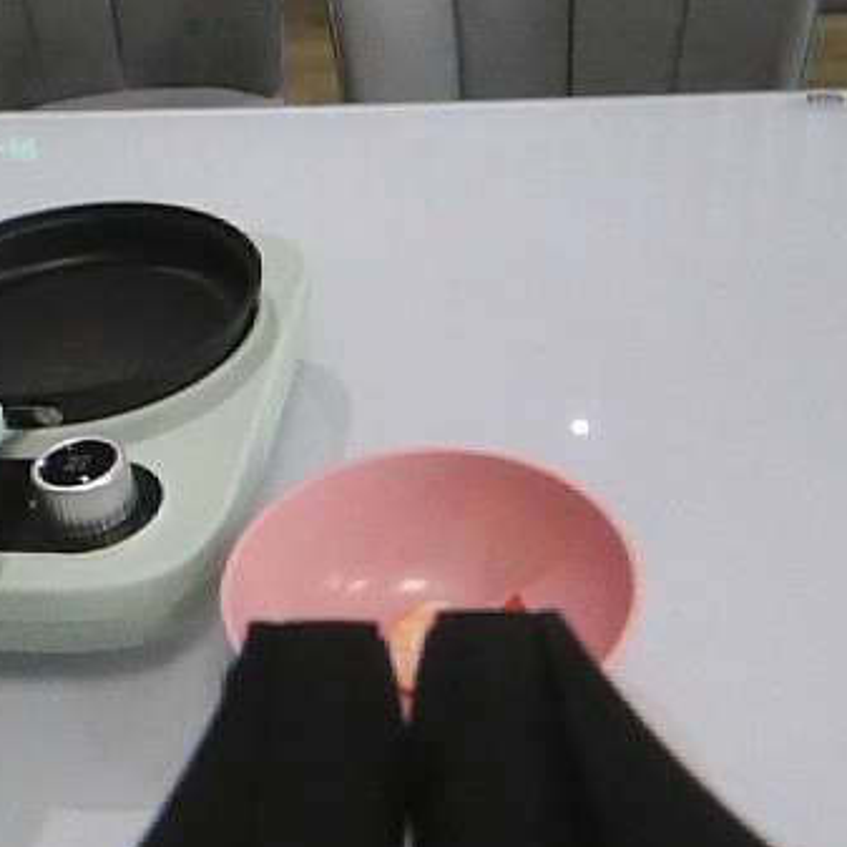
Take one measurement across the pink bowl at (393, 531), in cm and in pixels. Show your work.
True size ~ 12.8 cm
Edges: (236, 543), (633, 559)
Apparent size = sqrt((633 - 236)**2 + (559 - 543)**2) = 397 px
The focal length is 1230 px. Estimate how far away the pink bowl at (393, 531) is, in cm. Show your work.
Depth = focal length * true size / apparent size = 1230 * 12.8 / 397 = 39.7 cm
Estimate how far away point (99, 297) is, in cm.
56.1
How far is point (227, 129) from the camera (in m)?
0.873
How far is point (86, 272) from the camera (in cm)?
58.2
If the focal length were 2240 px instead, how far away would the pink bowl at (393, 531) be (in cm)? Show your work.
Depth = focal length * true size / apparent size = 2240 * 12.8 / 397 = 72.2 cm
